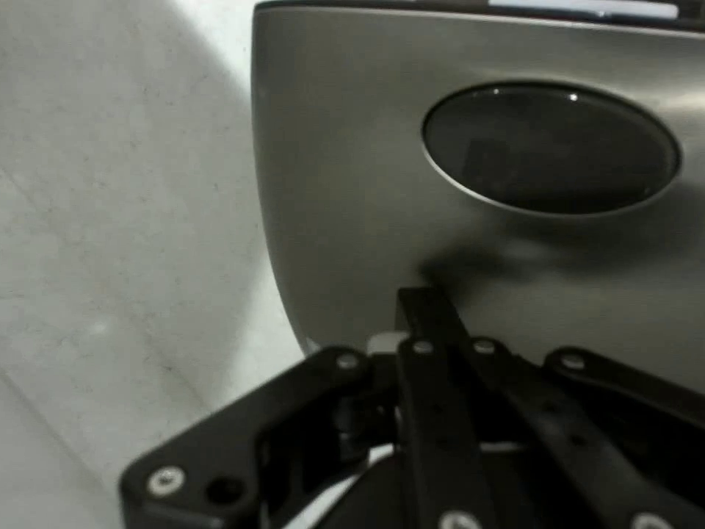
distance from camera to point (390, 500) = 84 mm
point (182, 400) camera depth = 649 mm
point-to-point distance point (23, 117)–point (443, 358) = 632 mm
